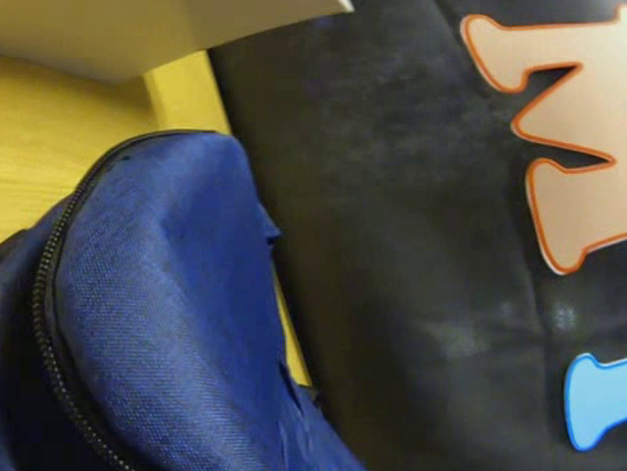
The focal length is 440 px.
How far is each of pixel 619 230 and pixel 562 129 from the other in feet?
0.535

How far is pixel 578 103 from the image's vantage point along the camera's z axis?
46.2cm

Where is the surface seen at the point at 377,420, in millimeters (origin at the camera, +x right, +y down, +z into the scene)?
(93, 291, 548)

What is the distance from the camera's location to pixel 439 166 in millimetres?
528

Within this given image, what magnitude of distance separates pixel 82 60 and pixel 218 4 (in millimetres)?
91

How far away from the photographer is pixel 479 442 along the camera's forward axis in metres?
0.509

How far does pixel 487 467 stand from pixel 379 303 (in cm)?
32.6

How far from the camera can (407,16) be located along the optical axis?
0.521 metres

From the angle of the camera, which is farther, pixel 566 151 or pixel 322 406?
pixel 322 406

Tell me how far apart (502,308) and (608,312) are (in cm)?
15.6

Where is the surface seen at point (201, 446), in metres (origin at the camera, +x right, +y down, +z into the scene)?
(-0.025, 0.052, 0.082)

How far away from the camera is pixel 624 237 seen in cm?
45.6

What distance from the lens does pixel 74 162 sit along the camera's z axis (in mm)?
218

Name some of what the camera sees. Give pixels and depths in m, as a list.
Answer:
- blue schoolbag (153, 317): 0.092 m

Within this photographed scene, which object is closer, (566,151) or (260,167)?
(566,151)

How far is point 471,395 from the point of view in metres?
0.514

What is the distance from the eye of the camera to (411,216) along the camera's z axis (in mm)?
539
